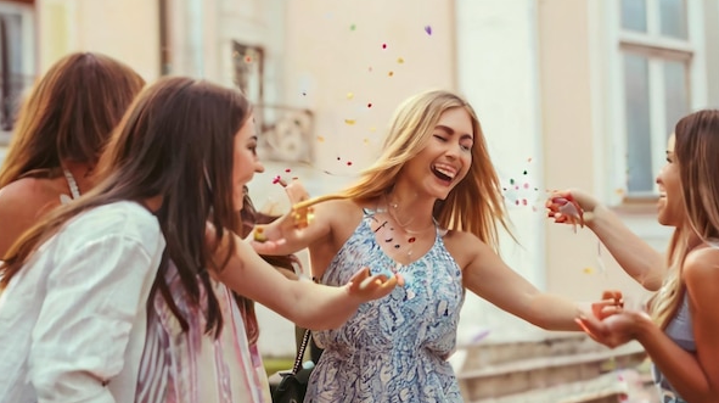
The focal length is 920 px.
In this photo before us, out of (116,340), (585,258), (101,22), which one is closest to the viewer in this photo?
(116,340)

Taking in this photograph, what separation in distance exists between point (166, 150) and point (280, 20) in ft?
13.0

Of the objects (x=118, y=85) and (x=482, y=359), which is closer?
(x=118, y=85)

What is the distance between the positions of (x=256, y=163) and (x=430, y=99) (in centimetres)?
62

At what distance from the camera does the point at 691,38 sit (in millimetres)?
6890

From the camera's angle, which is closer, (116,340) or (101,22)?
(116,340)

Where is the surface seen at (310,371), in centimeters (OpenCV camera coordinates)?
(-12, 42, 228)

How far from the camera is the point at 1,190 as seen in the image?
6.42 feet

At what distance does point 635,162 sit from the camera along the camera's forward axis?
21.6ft

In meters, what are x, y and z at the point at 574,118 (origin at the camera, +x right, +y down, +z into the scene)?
(1.48, -0.57, 6.28)

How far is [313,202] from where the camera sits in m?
2.10

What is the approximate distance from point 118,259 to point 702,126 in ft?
4.47

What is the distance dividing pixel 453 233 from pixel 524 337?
12.7 ft

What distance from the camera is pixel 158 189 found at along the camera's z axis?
1594 millimetres

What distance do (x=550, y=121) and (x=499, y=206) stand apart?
395 cm

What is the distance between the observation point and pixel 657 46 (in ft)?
21.9

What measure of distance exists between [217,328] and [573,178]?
4.96 meters

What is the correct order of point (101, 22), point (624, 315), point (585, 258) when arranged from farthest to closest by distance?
1. point (585, 258)
2. point (101, 22)
3. point (624, 315)

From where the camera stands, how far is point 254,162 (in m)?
1.77

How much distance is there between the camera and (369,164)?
7.74 feet

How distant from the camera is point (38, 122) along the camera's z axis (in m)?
2.01

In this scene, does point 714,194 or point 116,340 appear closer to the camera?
point 116,340

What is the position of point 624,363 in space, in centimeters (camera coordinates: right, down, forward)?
(180, 110, 621)
